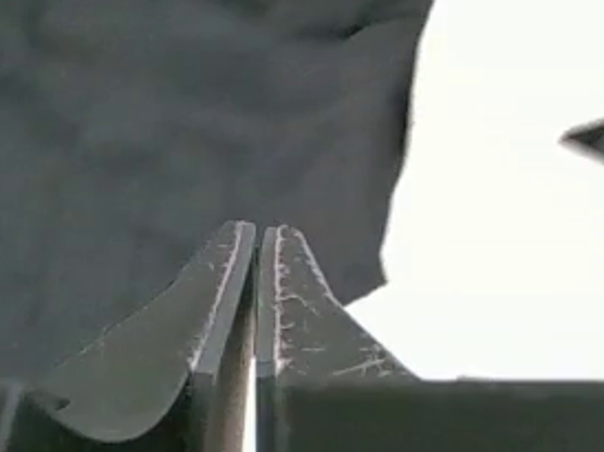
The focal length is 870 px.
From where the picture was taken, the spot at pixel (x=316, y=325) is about 9.7 cm away.
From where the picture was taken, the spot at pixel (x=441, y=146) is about 63.3 cm away.
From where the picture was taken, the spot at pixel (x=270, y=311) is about 10.0 cm away.
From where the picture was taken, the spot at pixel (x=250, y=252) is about 12.6 cm away.
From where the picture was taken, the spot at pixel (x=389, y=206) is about 53.6 cm away.
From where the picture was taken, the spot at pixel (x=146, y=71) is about 30.0 cm away.
